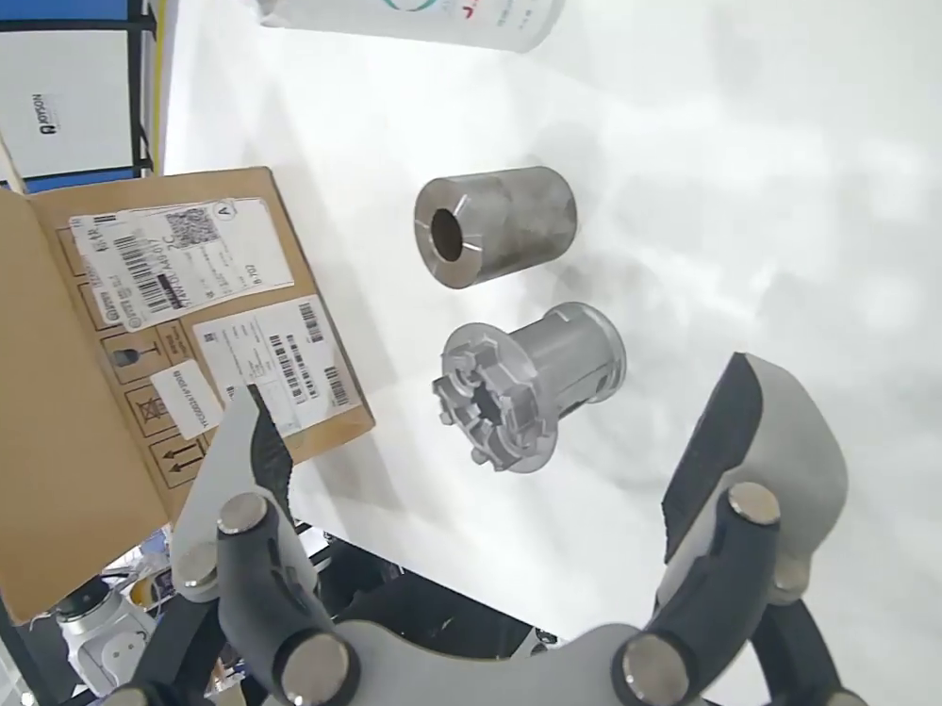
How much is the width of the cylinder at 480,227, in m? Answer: Just about 0.034 m.
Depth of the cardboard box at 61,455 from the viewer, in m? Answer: 0.250 m or so.
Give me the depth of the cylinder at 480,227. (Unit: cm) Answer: It's about 14.5 cm away.
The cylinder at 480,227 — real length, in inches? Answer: It measures roughly 2.3 in.
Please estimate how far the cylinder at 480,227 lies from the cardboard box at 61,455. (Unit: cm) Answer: Roughly 28.6 cm in a straight line.
